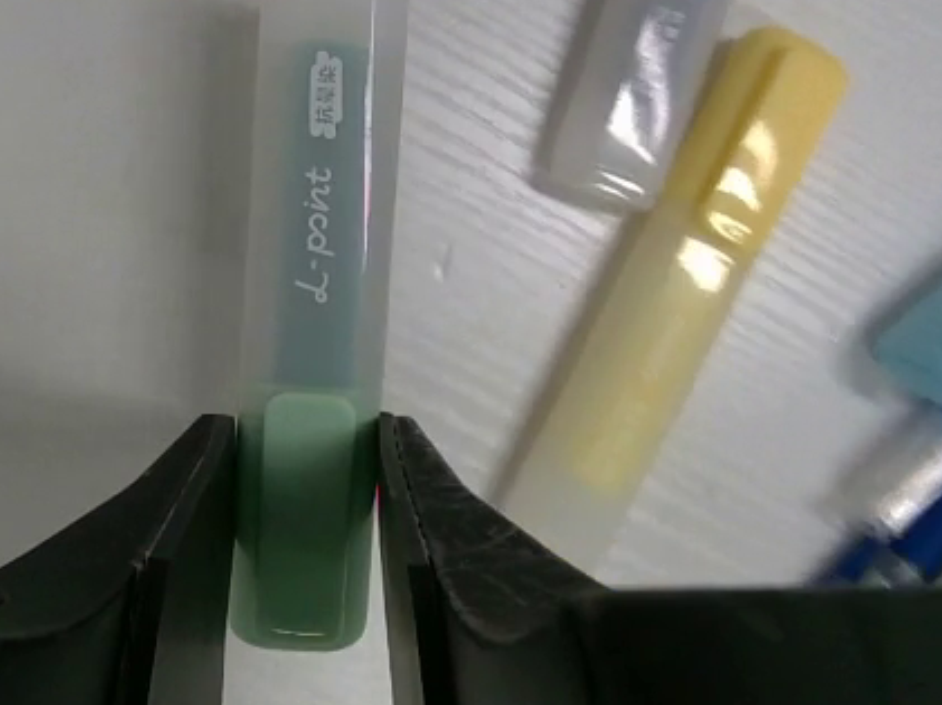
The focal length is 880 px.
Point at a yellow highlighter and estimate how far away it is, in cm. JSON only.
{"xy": [636, 356], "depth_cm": 17.6}
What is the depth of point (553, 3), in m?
0.18
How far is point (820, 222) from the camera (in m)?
0.19
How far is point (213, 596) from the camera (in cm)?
11.3
